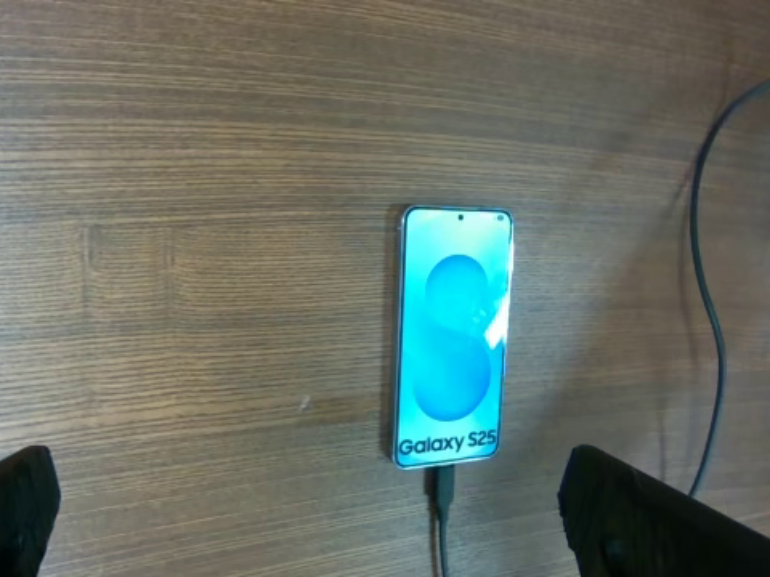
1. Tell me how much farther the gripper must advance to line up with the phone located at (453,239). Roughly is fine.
I'd say 20 centimeters.
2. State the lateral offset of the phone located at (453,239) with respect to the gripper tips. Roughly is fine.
Roughly 8 centimeters to the right.
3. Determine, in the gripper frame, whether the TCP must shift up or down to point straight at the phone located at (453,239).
It's down in the gripper's frame.
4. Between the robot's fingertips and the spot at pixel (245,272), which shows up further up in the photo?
The spot at pixel (245,272) is further up in the photo.
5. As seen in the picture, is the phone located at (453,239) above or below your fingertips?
In the picture, the phone located at (453,239) is above the fingertips.
